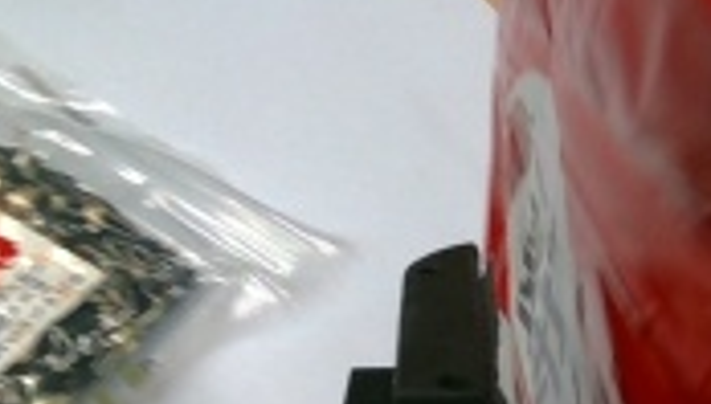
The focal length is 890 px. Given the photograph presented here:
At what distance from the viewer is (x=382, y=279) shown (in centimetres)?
34.3

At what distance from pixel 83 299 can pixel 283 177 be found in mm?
100

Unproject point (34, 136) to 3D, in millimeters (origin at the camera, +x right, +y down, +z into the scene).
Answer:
(-125, -25, 368)

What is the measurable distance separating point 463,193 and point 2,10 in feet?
0.770

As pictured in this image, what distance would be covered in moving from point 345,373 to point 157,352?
0.064 meters

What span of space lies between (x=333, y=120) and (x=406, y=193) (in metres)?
0.054

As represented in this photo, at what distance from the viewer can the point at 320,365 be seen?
0.316m

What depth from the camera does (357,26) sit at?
0.453m

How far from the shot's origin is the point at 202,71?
0.420 meters

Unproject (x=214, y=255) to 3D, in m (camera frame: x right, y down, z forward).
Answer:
(-0.050, 0.020, 0.331)

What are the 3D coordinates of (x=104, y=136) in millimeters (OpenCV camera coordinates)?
(-100, -26, 373)

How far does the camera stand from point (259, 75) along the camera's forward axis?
0.421 m

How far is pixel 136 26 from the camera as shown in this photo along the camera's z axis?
0.439 meters

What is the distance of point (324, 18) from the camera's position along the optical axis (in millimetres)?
456

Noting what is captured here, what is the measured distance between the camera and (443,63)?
43.8cm

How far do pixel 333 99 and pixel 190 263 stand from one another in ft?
0.394

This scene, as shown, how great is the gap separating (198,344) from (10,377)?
5.9 centimetres

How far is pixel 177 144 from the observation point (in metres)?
0.387
